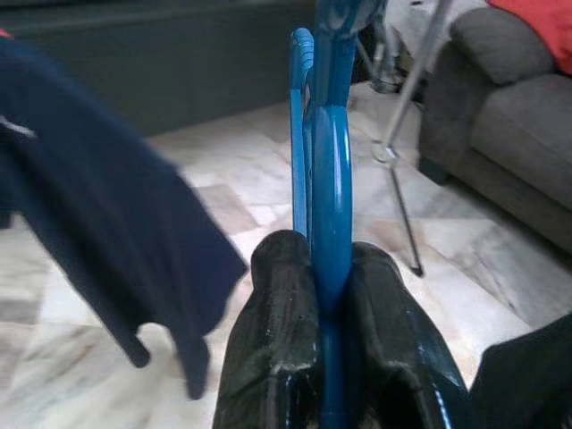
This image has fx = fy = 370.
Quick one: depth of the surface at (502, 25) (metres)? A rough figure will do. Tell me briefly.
The surface at (502, 25) appears at a camera distance of 0.95m.
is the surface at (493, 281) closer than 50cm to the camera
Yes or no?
No
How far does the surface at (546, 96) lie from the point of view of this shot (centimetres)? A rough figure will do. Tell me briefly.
From where the picture was taken, the surface at (546, 96) is about 92cm away.
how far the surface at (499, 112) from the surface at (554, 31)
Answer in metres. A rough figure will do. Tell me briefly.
Between the surface at (499, 112) and the surface at (554, 31), the distance is 0.25m.
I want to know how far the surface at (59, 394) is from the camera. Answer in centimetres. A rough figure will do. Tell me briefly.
Looking through the camera, the surface at (59, 394) is about 76cm away.
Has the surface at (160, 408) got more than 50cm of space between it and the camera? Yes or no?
Yes
